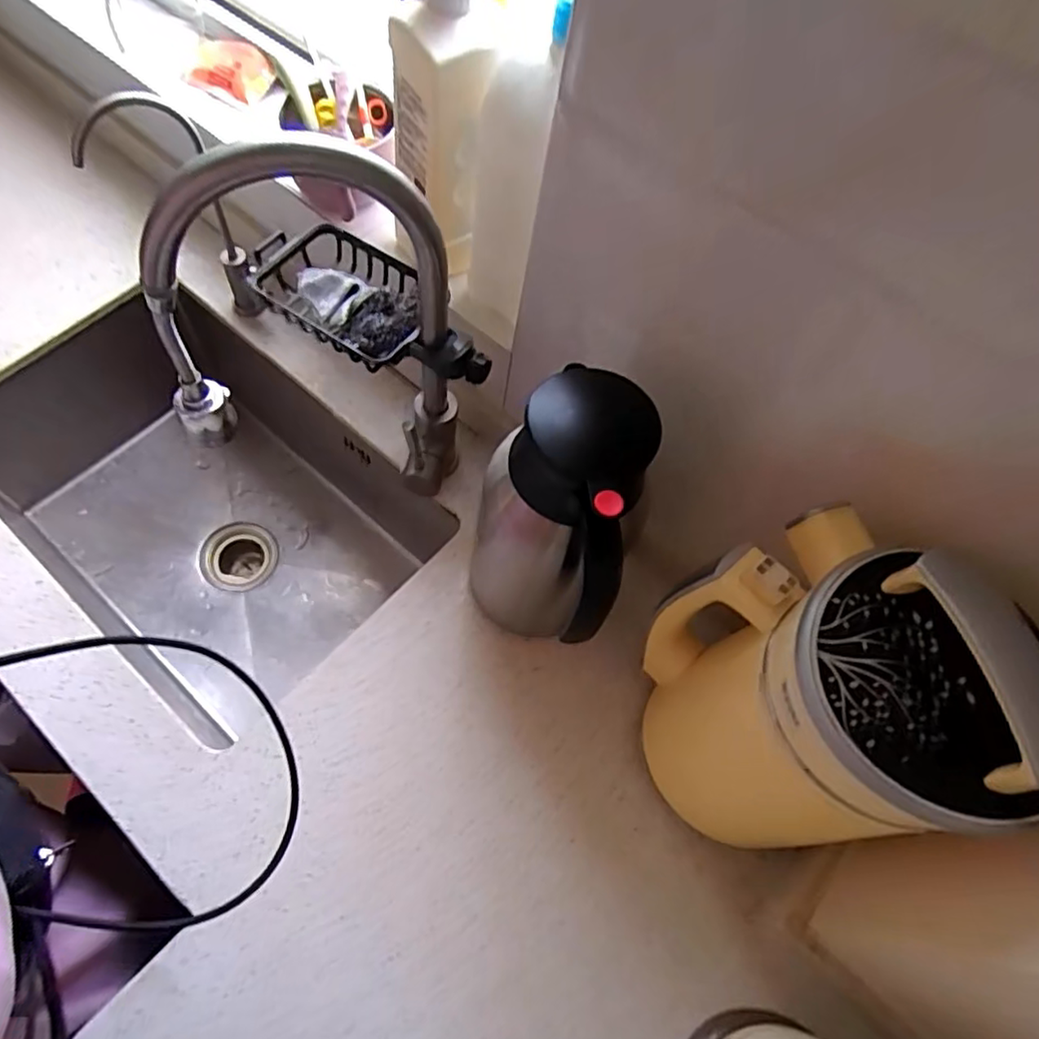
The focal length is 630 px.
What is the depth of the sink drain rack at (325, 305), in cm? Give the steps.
Opposite edges: (257, 247), (417, 341)
Real span ≈ 18.1 cm
Span in pixels = √((417 − 257)² + (341 − 247)²) = 186 px
Distance = focal length × real span ÷ span in pixels = 630 × 18.1 ÷ 186 = 61.3 cm
